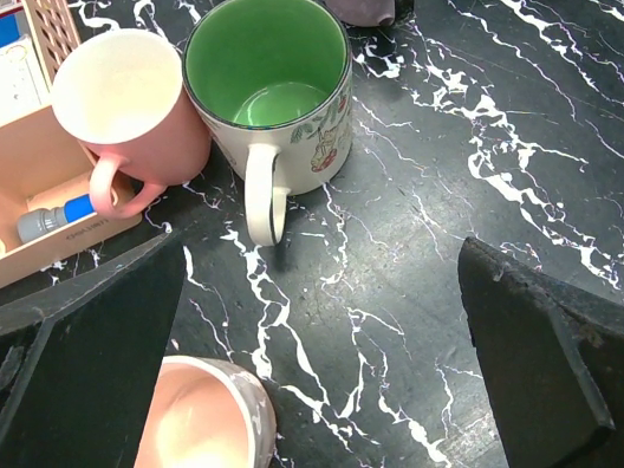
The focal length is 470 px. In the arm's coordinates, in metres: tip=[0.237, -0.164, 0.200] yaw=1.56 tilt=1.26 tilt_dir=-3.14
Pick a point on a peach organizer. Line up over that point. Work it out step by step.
Peach organizer: pixel (24, 166)
Spot straight below the gripper: (332, 316)
Error right in the picture: about -0.222 m
Error up in the picture: about 0.100 m
Picture right, in the arm's axes = (cos(yaw), sin(yaw)) = (cos(1.56), sin(1.56)) = (0.011, 1.000)
Picture up, in the arm's axes = (-sin(yaw), cos(yaw)) = (-1.000, 0.011)
Move = error right * picture right + error up * picture up = -0.222 * (0.011, 1.000) + 0.100 * (-1.000, 0.011) = (-0.102, -0.221) m
Goal = tip + move = (0.237, -0.164) + (-0.102, -0.221) = (0.135, -0.385) m
Distance to move = sqrt((-0.102)^2 + (-0.221)^2) = 0.243 m
Lined up already (within 0.02 m)? 0.243 >= 0.02, so no
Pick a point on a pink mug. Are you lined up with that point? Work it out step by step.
Pink mug: pixel (118, 98)
Spot straight below the gripper: (332, 316)
Error right in the picture: about -0.134 m
Error up in the picture: about 0.125 m
Picture right, in the arm's axes = (cos(yaw), sin(yaw)) = (cos(1.56), sin(1.56)) = (0.011, 1.000)
Picture up, in the arm's axes = (-sin(yaw), cos(yaw)) = (-1.000, 0.011)
Move = error right * picture right + error up * picture up = -0.134 * (0.011, 1.000) + 0.125 * (-1.000, 0.011) = (-0.126, -0.133) m
Goal = tip + move = (0.237, -0.164) + (-0.126, -0.133) = (0.111, -0.297) m
Distance to move = sqrt((-0.126)^2 + (-0.133)^2) = 0.183 m
Lined up (within 0.02 m)? 0.183 >= 0.02, so no
